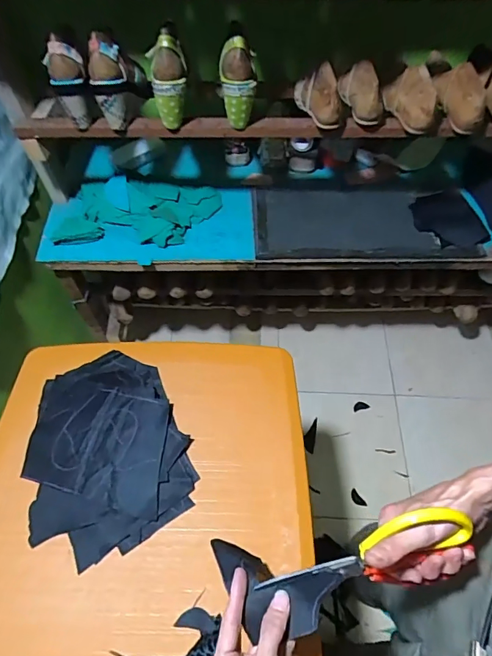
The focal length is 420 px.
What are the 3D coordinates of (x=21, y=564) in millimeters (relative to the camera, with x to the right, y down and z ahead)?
(-303, 319, 567)

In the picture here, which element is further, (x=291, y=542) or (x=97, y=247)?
(x=97, y=247)

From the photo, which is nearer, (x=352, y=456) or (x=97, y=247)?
(x=97, y=247)

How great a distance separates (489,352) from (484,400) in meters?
0.23

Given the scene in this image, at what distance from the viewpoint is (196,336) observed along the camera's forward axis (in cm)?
159.2

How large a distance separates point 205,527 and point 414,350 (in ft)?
4.03

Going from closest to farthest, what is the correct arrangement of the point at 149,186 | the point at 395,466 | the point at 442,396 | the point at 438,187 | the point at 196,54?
the point at 196,54 < the point at 149,186 < the point at 438,187 < the point at 395,466 < the point at 442,396

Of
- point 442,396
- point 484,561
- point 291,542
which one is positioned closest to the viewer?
point 484,561

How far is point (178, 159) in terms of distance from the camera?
1103 mm

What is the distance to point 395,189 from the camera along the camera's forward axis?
1.13 m

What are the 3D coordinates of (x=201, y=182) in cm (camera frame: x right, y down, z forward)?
(-12.3, -40.3, 116.0)

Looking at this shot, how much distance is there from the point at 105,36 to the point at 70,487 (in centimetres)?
73.2

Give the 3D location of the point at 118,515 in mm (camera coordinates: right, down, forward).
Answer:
(-178, 260, 582)

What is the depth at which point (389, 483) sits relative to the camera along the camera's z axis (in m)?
1.33

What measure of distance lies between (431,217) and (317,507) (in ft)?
2.93

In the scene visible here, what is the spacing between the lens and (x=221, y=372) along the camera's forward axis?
2.368ft

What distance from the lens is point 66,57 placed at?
2.397 feet

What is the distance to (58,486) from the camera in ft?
2.00

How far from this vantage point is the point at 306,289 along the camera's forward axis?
1.22m

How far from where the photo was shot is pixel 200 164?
112.3cm

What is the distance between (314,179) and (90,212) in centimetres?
59.4

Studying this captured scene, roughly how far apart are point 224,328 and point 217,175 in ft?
2.00

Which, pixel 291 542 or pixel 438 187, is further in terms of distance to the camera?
pixel 438 187
